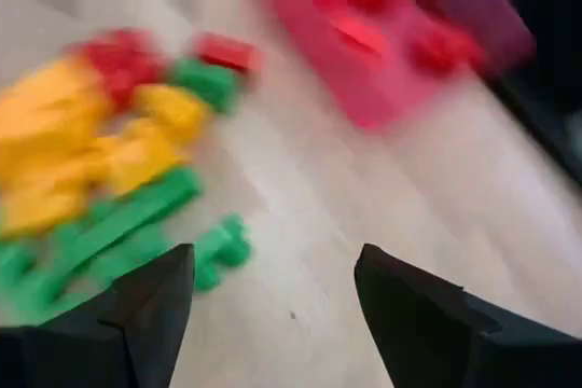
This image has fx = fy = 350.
Prompt: To line up with the small yellow block near (168, 102), should the gripper slide right or left?
Response: left

Prompt: In the frame, is the green block near (208, 80) left or right of the gripper jaws?
Response: left

